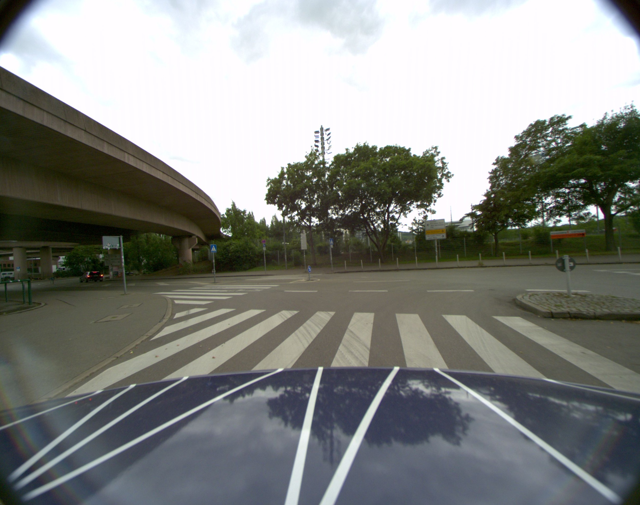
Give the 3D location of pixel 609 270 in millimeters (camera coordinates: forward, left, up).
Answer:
(12112, -15540, -838)

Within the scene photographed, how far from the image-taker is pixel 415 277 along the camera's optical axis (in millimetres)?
14508

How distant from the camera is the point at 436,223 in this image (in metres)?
23.2

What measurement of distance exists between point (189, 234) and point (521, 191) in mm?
42956

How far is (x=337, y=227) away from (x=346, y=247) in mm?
3471

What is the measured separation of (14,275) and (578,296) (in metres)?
99.6

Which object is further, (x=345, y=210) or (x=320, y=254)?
(x=320, y=254)

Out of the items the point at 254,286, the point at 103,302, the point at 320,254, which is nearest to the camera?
the point at 103,302

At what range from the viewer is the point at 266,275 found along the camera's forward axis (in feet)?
76.6

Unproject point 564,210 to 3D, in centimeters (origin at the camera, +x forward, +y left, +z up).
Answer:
(2192, -2369, 435)

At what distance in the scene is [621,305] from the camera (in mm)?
5147

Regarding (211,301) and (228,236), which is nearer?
(211,301)

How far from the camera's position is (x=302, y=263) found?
99.1 ft

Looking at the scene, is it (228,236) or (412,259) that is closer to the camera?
(412,259)

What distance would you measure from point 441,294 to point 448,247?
21.0m

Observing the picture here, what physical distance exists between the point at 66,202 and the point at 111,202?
3443mm

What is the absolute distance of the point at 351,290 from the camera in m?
10.2

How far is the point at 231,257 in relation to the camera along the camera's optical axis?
32651 millimetres

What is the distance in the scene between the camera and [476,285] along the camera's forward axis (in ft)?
33.1

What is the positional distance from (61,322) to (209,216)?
30848mm

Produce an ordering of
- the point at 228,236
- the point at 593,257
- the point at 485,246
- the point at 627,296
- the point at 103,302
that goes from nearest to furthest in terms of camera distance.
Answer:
the point at 627,296 < the point at 103,302 < the point at 593,257 < the point at 485,246 < the point at 228,236

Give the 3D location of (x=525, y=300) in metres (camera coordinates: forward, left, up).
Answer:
(6.17, -5.61, -1.24)

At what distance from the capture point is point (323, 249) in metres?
31.5
